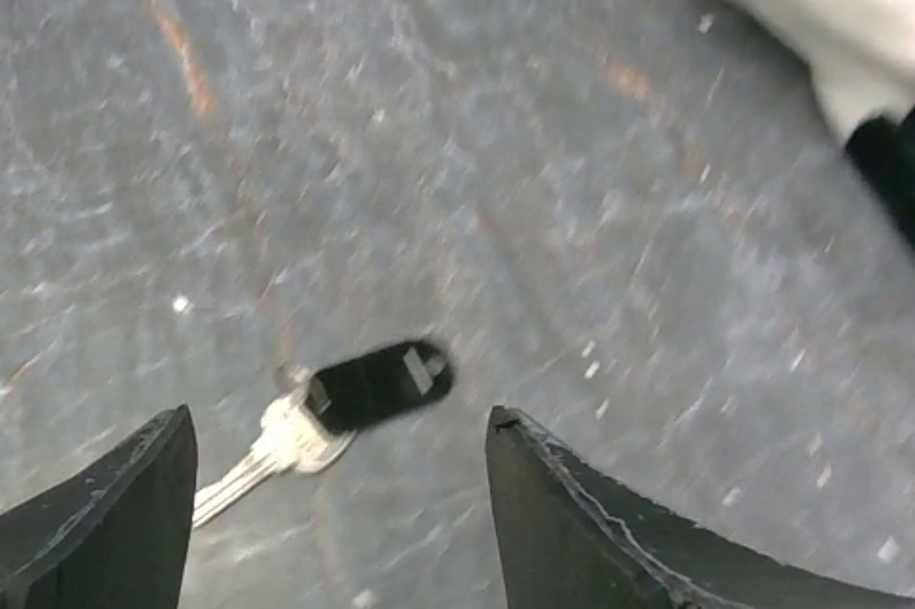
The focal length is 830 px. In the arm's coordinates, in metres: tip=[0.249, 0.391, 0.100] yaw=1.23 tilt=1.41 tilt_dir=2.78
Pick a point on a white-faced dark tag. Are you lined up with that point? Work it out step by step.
White-faced dark tag: pixel (385, 385)
Where the gripper would land if lowered straight down: (298, 555)
Gap right in the image ~ 0.025 m
Gap up in the image ~ 0.051 m
Image right, in the arm's axes = (cos(yaw), sin(yaw)) = (cos(1.23), sin(1.23)) = (0.334, 0.942)
Image up, in the arm's axes = (-sin(yaw), cos(yaw)) = (-0.942, 0.334)
Move = gap right * image right + gap up * image up = 0.025 * (0.334, 0.942) + 0.051 * (-0.942, 0.334) = (-0.040, 0.041) m
Goal = tip + move = (0.249, 0.391) + (-0.040, 0.041) = (0.209, 0.432) m
Length of the move = sqrt((-0.040)**2 + 0.041**2) = 0.057 m
Lined up (within 0.02 m)? 0.057 >= 0.02, so no
